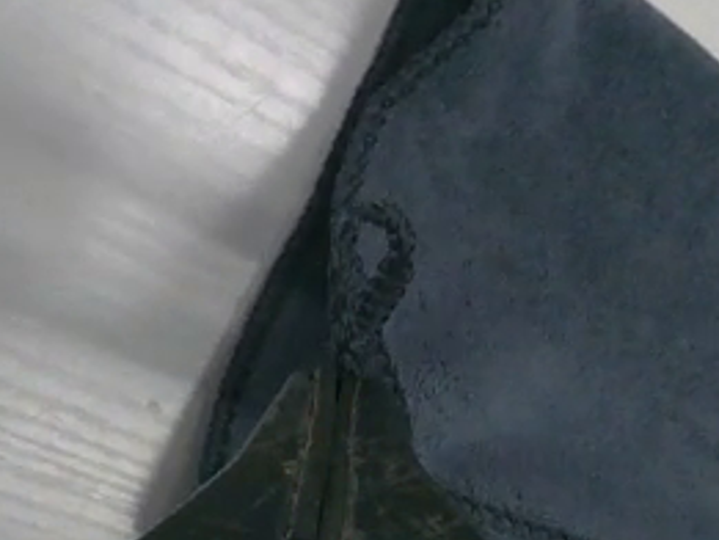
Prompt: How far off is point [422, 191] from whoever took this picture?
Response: 21.6 cm

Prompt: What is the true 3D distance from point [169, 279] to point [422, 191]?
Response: 5.4 cm

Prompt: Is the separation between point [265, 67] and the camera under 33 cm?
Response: yes

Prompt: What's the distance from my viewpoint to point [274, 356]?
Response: 20.6 cm

